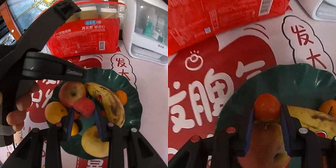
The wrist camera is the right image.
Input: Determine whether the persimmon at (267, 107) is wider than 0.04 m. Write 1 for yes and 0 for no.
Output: 0
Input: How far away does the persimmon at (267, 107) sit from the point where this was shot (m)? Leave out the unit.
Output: 0.11
